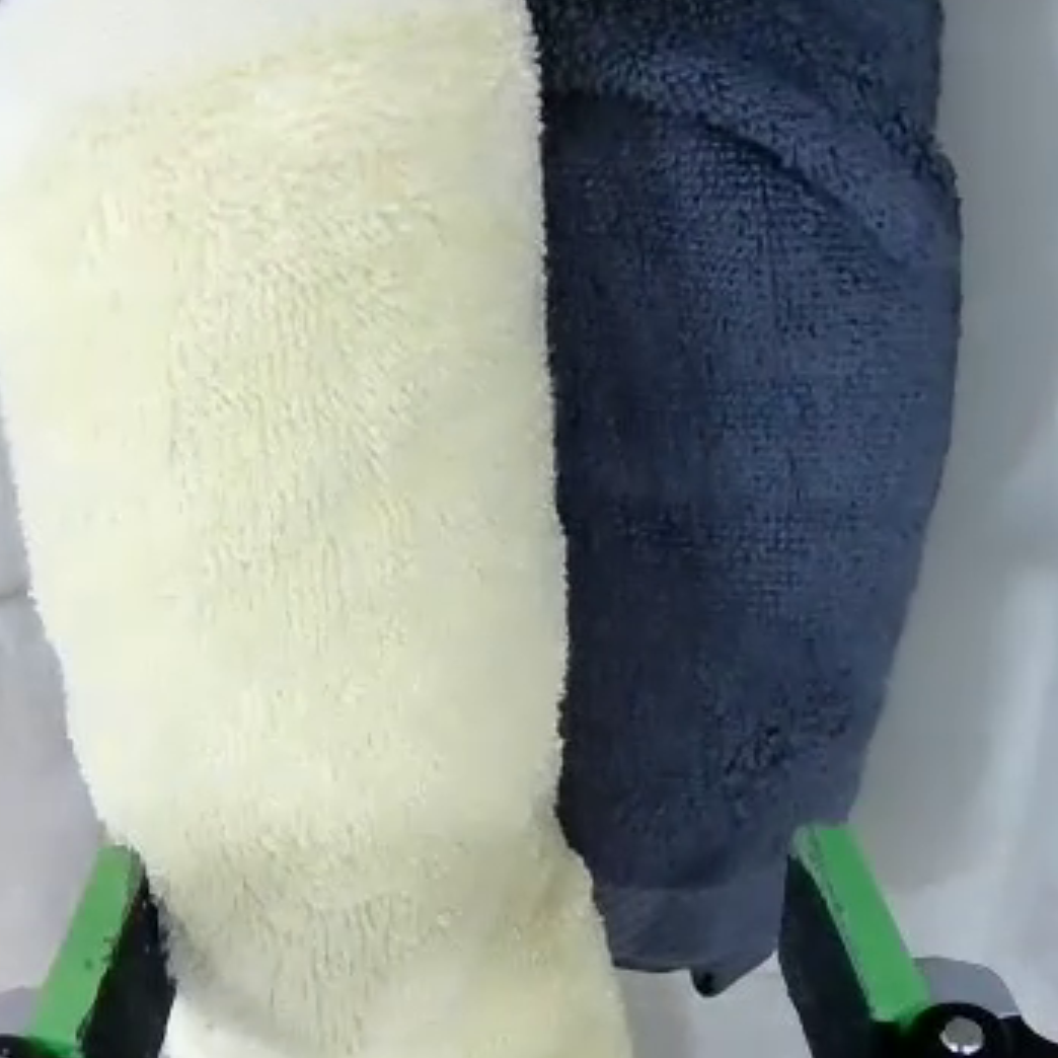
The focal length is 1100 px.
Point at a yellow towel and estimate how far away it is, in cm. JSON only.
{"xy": [250, 120], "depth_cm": 9.7}
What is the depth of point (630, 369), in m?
0.145
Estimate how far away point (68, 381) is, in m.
0.109
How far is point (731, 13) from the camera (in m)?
0.129
